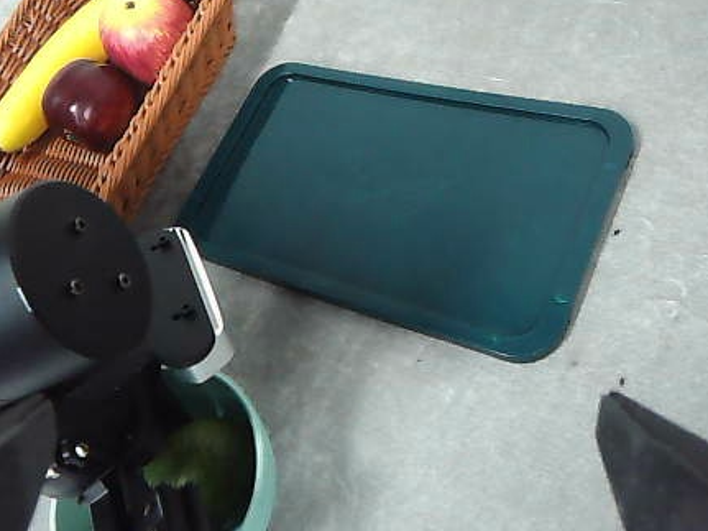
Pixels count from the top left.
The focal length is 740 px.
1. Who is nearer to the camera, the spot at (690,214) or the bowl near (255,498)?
bowl near (255,498)
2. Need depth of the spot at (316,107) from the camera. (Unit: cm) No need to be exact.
52
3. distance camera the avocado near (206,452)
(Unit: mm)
355
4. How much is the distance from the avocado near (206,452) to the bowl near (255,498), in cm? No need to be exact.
4
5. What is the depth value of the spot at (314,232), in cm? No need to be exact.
47
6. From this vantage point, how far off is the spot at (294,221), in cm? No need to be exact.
48
